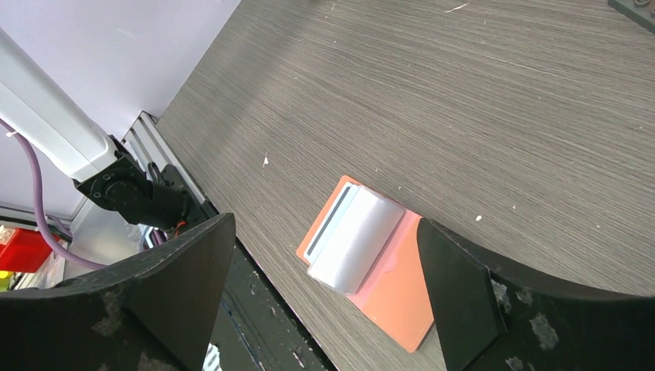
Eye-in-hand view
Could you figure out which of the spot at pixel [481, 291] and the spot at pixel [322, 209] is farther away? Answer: spot at pixel [322, 209]
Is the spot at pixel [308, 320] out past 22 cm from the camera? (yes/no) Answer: yes
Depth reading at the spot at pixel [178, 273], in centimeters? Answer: 9.7
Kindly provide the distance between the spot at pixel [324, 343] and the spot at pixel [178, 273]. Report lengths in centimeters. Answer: 26.8
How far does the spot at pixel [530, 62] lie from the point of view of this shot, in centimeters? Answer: 30.8
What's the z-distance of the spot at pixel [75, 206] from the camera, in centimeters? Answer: 71.1
